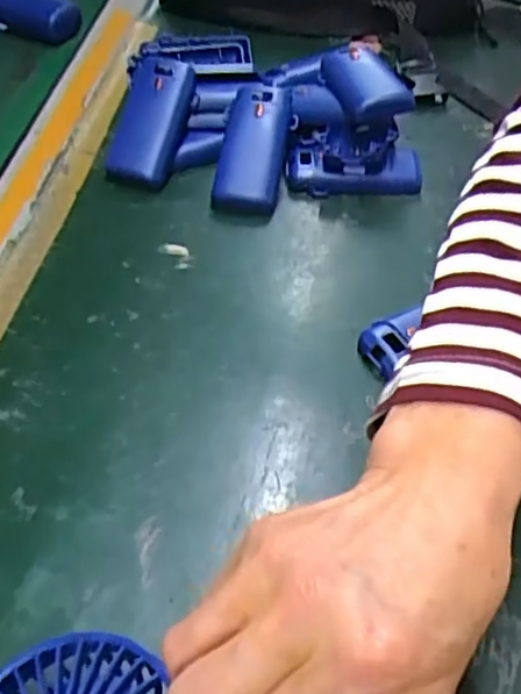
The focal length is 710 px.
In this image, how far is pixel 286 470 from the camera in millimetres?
353

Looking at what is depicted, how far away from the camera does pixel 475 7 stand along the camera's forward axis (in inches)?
27.35

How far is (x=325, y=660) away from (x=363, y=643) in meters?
0.01

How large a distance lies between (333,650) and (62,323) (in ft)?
0.94

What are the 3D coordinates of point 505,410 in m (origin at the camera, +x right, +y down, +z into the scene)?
(0.080, 0.021, 0.232)

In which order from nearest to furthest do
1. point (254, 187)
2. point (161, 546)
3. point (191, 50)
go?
point (161, 546) → point (254, 187) → point (191, 50)

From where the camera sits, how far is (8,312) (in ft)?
1.38

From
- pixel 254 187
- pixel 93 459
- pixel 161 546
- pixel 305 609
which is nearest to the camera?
pixel 305 609

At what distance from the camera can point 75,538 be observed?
0.32 meters

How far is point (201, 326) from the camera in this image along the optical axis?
1.374 feet

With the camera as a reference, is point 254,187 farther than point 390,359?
Yes

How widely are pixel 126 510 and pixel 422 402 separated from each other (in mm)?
161

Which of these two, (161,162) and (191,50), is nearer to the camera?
(161,162)

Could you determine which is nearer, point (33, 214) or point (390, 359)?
point (390, 359)

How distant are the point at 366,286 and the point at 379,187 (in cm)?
10.3

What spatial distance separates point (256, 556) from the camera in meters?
0.21

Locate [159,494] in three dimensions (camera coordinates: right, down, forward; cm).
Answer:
(-4.9, 7.2, 34.0)

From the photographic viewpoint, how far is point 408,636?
18.2 cm

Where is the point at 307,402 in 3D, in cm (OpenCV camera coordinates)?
(2.5, 3.0, 38.1)

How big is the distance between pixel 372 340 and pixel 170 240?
0.517 ft

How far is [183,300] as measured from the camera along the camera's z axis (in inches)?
17.00

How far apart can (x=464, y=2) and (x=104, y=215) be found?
0.43 metres

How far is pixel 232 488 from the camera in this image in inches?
13.58
